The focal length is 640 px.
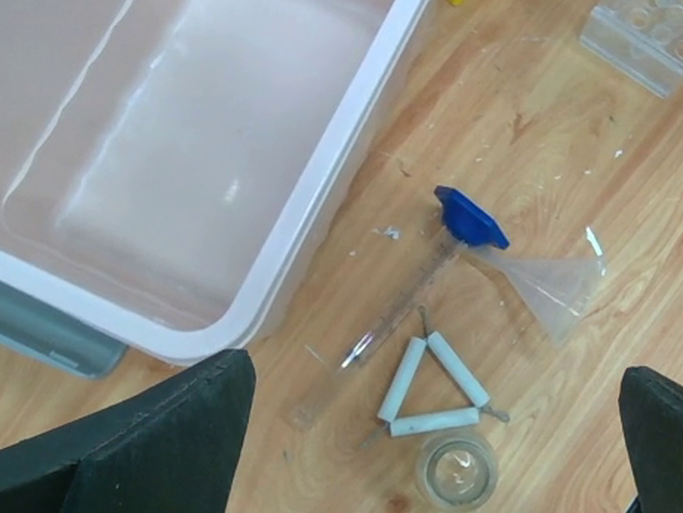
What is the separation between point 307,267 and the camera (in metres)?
0.421

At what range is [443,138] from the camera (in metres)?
0.438

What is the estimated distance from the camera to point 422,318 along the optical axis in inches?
16.07

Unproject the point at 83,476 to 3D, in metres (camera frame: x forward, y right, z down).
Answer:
(0.084, -0.032, 0.028)

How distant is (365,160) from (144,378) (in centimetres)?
19.9

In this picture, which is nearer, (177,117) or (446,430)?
(446,430)

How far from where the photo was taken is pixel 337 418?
39.9 cm

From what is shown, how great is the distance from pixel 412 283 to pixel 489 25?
7.73 inches

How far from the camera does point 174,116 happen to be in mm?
458

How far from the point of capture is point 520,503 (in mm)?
373

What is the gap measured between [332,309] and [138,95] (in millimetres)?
198

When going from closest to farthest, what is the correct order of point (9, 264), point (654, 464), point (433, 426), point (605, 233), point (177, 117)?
point (654, 464), point (9, 264), point (433, 426), point (605, 233), point (177, 117)

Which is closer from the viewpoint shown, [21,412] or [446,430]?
[446,430]

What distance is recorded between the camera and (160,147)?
17.84 inches

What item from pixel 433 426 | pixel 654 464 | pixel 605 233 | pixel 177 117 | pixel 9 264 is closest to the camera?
pixel 654 464

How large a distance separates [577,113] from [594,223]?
8.0cm

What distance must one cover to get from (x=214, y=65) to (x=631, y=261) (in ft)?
1.030

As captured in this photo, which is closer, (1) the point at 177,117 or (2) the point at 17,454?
(2) the point at 17,454

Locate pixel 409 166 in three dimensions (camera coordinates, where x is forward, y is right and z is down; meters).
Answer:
(0.435, 0.047, -0.060)

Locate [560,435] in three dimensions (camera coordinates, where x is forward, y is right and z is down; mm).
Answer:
(380, 137, 112)

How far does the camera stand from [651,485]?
0.115 m

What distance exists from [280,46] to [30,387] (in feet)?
0.907

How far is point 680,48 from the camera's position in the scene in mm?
431
